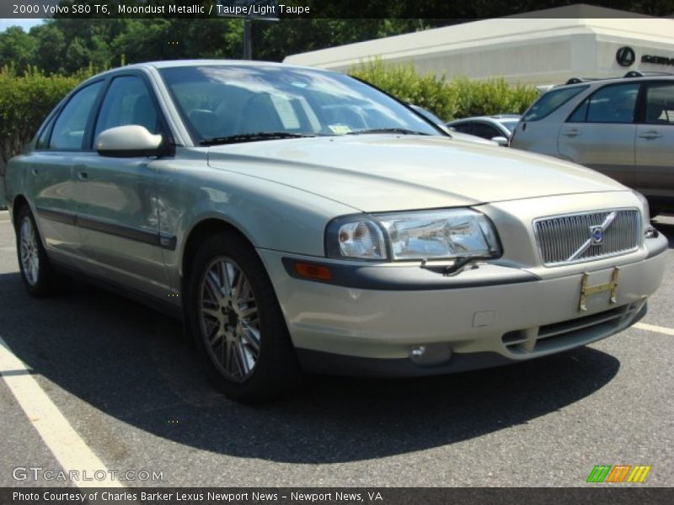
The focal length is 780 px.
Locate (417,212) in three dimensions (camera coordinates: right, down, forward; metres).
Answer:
(0.31, -0.16, 3.04)

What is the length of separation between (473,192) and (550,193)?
36 cm

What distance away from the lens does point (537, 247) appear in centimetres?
311

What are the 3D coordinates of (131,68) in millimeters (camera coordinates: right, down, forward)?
(-1244, -1111, 4727)

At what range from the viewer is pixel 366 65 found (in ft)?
103

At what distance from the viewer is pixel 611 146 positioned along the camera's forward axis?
8.47 m

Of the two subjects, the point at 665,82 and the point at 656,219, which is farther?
the point at 656,219

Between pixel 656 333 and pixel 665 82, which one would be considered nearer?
pixel 656 333

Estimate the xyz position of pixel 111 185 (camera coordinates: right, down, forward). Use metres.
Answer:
(-1.28, -0.38, 4.45)

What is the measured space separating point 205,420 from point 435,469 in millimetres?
1088

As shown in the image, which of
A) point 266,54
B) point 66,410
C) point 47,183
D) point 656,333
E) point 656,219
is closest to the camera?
point 66,410

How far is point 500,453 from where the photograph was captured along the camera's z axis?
297cm

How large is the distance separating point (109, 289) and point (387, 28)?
5800 cm

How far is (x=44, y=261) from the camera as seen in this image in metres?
5.75

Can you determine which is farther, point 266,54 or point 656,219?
point 266,54

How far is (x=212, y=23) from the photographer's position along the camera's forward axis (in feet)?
227

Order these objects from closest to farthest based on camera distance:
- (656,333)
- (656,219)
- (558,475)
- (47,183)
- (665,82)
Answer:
(558,475) < (656,333) < (47,183) < (665,82) < (656,219)

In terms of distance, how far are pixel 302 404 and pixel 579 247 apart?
4.58 ft

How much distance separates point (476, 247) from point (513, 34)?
1366 inches

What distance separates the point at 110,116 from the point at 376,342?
2.75 metres

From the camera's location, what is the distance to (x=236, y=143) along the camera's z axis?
399 cm

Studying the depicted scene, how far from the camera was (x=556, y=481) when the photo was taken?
2734 millimetres

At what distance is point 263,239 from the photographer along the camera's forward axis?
10.6 ft
